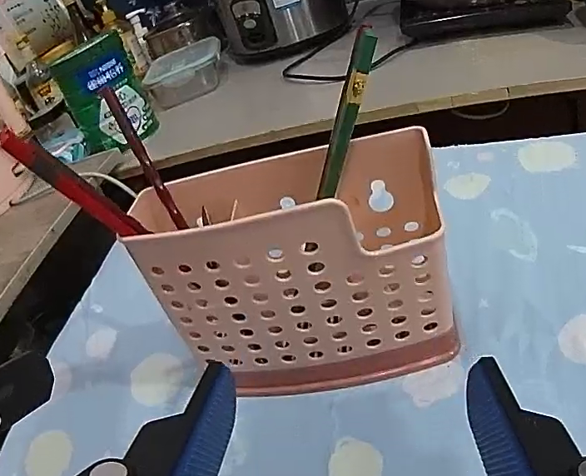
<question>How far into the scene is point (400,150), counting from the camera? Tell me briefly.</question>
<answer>Around 11.9 inches.</answer>
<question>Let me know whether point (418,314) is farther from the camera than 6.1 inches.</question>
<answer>yes</answer>
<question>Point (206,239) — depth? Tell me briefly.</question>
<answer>Maybe 10.8 inches.</answer>
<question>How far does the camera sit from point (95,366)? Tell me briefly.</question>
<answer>I'd say 16.9 inches.</answer>
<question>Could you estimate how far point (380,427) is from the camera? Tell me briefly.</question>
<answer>Somewhere near 11.9 inches.</answer>
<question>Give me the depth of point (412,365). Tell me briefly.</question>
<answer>13.0 inches from the camera.</answer>
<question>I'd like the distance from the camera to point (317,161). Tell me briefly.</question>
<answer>Roughly 12.3 inches from the viewpoint.</answer>
